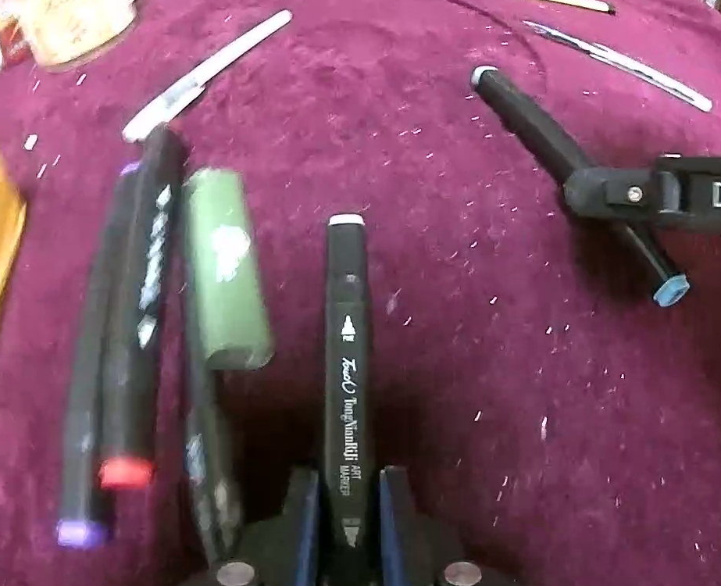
**Question:** Which is closer to where the photo was taken from, the spot at pixel (112,183) or the spot at pixel (240,255)?
**Answer:** spot at pixel (240,255)

**Question:** I'm checking: the spot at pixel (205,434) further than 8.7 centimeters from the camera?
**Answer:** Yes

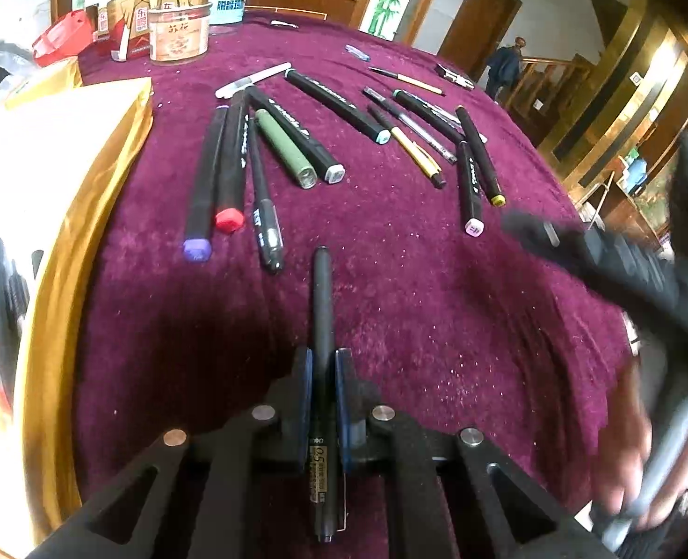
**Question:** Which is closer to where the photo was taken from, the spot at pixel (220,389) or the spot at pixel (317,113)?
**Answer:** spot at pixel (220,389)

**Question:** I'm checking: the spot at pixel (462,72) further than 30 centimeters from the camera?
**Answer:** Yes

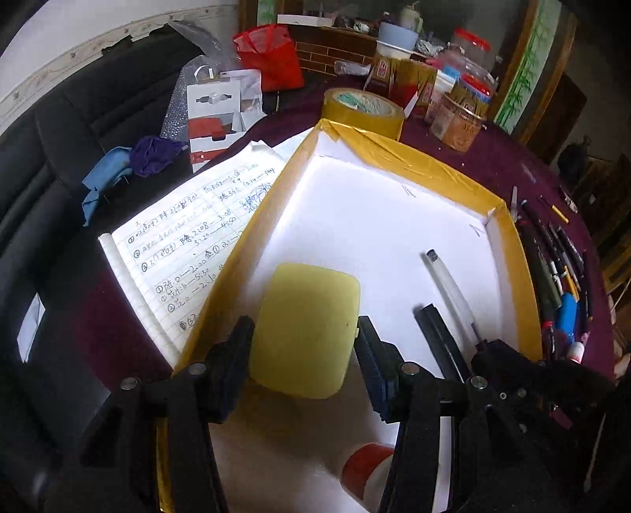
**Question:** Which is closer to where the photo was taken from, the spot at pixel (260,251) or the spot at pixel (251,339)?
**Answer:** spot at pixel (251,339)

**Question:** I'm checking: the spot at pixel (240,218) further than 8 centimeters from the camera?
**Answer:** Yes

